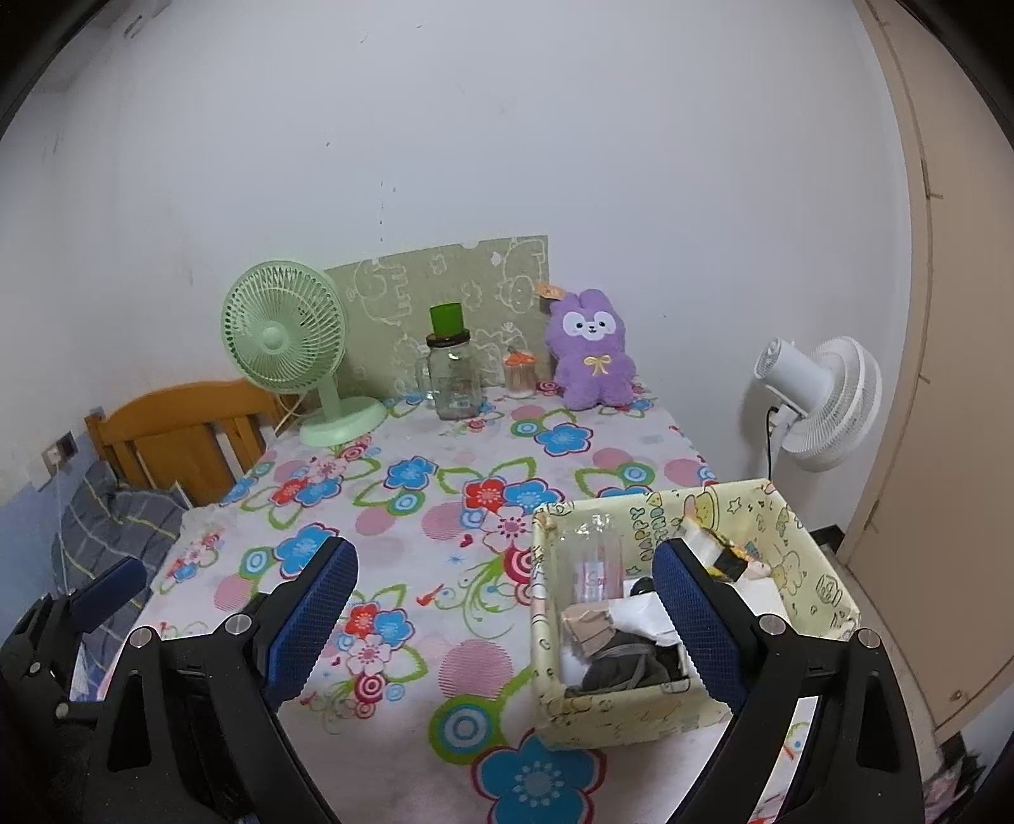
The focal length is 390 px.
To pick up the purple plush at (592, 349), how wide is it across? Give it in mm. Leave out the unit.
126
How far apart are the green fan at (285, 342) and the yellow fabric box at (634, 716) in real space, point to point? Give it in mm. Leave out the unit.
578
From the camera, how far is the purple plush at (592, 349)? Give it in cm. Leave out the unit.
61.0
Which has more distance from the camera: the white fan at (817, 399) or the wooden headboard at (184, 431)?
wooden headboard
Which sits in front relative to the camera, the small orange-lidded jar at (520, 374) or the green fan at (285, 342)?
green fan
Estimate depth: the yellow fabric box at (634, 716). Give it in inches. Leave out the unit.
5.7
